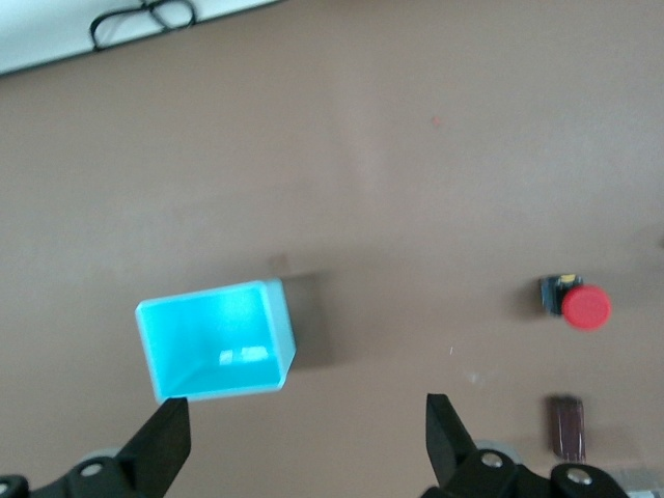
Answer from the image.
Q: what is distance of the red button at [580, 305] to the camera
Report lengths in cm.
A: around 34.2 centimetres
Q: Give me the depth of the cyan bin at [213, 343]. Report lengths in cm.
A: around 48.3 centimetres
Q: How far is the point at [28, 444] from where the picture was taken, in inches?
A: around 21.4 inches
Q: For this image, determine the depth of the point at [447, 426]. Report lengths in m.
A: around 0.124 metres
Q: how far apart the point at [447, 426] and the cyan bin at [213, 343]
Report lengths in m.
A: around 0.406 metres
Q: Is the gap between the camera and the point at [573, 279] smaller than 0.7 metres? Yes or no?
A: yes
